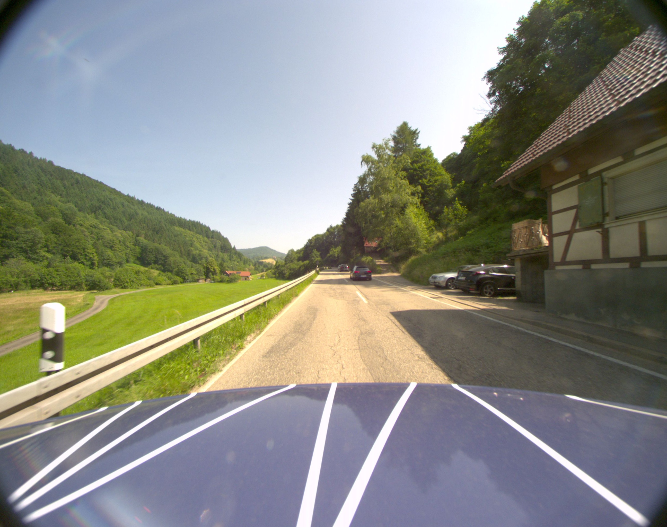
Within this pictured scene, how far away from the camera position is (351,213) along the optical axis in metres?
64.9

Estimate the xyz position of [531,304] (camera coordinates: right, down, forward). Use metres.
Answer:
(8.15, 1.59, 9.69)

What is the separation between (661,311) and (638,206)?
200 centimetres

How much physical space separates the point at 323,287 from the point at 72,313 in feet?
225

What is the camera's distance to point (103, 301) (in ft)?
227

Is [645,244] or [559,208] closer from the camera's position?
[645,244]

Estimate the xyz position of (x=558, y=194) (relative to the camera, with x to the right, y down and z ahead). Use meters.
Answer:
(5.87, -1.87, 6.16)

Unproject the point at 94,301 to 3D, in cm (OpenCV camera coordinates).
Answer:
(-6982, 1029, 6809)

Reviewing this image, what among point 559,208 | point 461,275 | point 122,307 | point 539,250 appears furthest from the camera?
point 122,307

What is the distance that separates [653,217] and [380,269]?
31439 mm

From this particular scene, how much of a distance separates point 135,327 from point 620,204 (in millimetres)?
52261

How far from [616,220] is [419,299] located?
7.08 metres

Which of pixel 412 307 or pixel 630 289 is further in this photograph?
pixel 412 307

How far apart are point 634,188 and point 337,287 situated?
1374 centimetres

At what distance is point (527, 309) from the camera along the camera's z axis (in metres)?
9.40

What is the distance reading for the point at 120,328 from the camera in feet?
125

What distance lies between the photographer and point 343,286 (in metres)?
18.5

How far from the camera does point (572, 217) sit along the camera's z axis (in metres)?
5.80

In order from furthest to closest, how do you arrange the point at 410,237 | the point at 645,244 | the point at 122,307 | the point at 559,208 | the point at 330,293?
the point at 122,307 → the point at 410,237 → the point at 330,293 → the point at 559,208 → the point at 645,244

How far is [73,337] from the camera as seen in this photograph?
3313cm

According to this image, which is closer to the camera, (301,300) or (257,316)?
(257,316)

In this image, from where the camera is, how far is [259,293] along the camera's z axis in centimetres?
7494

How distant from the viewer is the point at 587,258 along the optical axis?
5.42 metres
